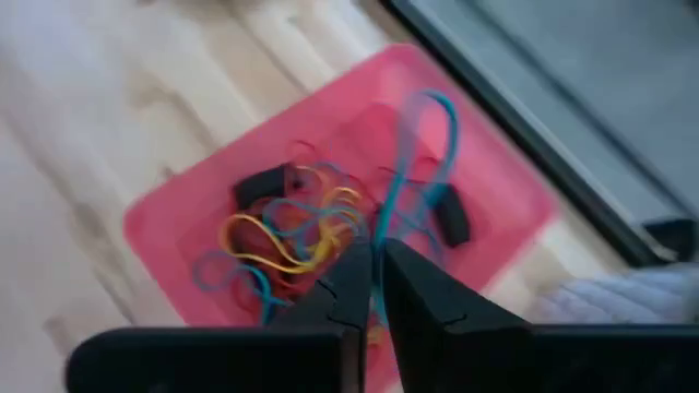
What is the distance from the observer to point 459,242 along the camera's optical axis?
0.995 ft

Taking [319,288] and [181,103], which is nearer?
[319,288]

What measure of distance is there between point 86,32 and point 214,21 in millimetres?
115

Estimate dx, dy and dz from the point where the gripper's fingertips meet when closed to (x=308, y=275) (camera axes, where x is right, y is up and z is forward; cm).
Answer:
(-4.1, -4.2, 16.2)

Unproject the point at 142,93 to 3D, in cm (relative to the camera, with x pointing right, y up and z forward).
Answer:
(-18.4, 9.2, 31.6)

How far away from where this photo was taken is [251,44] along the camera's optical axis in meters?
0.35

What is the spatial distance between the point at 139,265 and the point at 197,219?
5.4 cm

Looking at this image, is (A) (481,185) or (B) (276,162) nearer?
(B) (276,162)

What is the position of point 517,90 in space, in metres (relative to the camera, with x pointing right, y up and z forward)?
(0.191, 0.120, 0.398)

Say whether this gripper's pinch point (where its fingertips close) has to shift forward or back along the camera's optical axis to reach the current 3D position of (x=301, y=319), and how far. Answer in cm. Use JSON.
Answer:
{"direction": "back", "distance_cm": 4.9}

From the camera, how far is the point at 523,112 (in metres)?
0.38

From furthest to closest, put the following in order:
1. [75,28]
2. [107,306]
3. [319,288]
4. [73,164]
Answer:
[75,28], [73,164], [107,306], [319,288]

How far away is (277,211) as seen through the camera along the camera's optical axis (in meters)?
0.29

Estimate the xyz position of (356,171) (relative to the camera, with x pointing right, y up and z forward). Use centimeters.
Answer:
(0.8, 2.2, 32.5)

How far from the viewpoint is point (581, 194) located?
0.34m

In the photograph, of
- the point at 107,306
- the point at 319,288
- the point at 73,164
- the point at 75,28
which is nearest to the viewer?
the point at 319,288

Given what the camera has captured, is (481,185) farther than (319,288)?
Yes

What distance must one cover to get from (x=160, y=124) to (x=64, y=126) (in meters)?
0.07

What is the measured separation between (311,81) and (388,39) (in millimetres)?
102

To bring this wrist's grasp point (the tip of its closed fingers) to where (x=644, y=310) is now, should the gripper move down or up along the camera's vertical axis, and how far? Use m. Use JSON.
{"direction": "down", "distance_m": 0.055}

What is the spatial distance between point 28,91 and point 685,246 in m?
0.62

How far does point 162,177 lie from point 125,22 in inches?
6.57

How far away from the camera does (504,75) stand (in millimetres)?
398

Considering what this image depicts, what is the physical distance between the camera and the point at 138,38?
0.33 metres

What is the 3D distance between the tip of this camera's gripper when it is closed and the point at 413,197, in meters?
0.22

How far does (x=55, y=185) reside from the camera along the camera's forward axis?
11.03 inches

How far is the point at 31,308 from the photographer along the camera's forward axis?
0.826 ft
